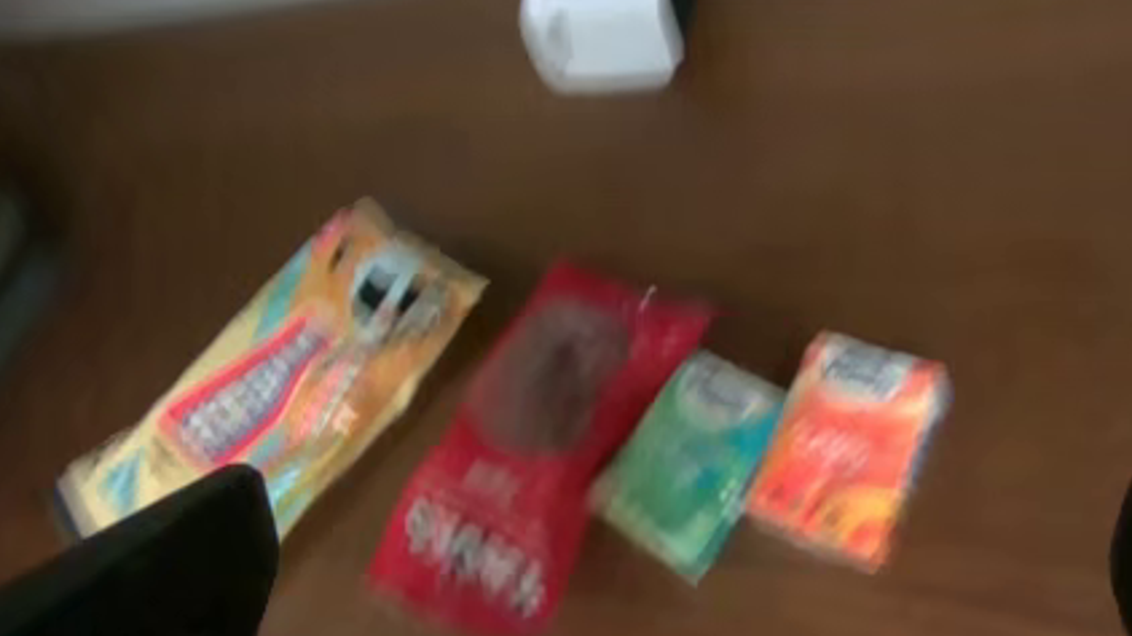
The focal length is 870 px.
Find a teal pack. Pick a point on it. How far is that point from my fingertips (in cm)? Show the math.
Where the fingertips would meet: at (687, 515), depth ≈ 9.5 cm
Teal pack: at (677, 481), depth ≈ 33.5 cm
Ahead = object depth - fingertip depth = 33.5 - 9.5 = 24.0 cm
Right of the fingertips ≈ -0.5 cm
Down from the fingertips ≈ 7.5 cm
Straight-line distance = √(ahead² + right² + down²) = √(24.0² + (-0.5)² + 7.5²) = 25.1 cm
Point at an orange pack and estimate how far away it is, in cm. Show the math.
Position in the image: (867, 398)
Edges: (782, 419), (917, 472)
Size in the image = √((917 - 782)² + (472 - 419)²) = 145 px
True size ≈ 5.3 cm
Distance = focal length · true size / size in the image = 870 · 5.3 / 145 = 31.8 cm
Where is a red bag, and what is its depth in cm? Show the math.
Position in the image: (492, 516)
Edges: (441, 619), (621, 286)
Size in the image = √((621 - 441)² + (619 - 286)²) = 379 px
True size ≈ 15.4 cm
Distance = focal length · true size / size in the image = 870 · 15.4 / 379 = 35.4 cm
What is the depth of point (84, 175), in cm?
66.6
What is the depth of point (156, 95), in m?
0.706
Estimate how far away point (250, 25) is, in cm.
72.5
